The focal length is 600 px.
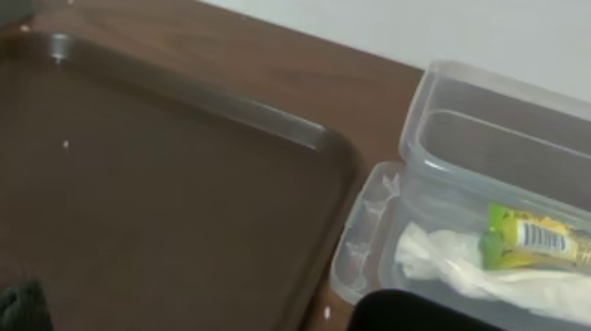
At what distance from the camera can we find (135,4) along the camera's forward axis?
1.944 ft

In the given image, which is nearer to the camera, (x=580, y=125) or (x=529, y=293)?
(x=529, y=293)

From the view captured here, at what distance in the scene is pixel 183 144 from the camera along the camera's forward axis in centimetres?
41.7

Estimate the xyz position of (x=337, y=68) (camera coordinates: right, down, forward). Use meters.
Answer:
(0.041, -0.093, 0.565)

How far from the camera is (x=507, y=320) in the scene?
0.32 meters

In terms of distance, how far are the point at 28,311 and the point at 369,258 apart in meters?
0.28

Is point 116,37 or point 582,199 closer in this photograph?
point 582,199

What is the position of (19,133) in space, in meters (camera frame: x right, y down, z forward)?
(-0.175, -0.021, 0.391)

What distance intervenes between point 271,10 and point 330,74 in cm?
11.6

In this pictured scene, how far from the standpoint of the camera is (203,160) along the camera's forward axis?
0.41 meters

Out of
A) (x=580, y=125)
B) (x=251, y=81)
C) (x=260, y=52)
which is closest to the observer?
(x=580, y=125)

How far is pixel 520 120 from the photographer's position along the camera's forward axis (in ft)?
1.24

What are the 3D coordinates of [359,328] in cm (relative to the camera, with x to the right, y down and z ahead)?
(3.1, 7.7, 28.9)

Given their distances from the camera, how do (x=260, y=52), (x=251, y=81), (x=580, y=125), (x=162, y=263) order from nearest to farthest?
1. (x=162, y=263)
2. (x=580, y=125)
3. (x=251, y=81)
4. (x=260, y=52)

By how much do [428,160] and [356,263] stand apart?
3.79 inches

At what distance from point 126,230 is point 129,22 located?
283mm

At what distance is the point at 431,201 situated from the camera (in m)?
0.36

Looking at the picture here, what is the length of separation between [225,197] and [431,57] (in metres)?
0.31

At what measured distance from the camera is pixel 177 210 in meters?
0.36

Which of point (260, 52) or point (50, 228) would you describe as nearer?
point (50, 228)

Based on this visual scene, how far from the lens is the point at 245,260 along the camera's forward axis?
0.34m

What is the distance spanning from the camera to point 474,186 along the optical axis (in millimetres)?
339

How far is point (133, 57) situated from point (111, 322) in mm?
246
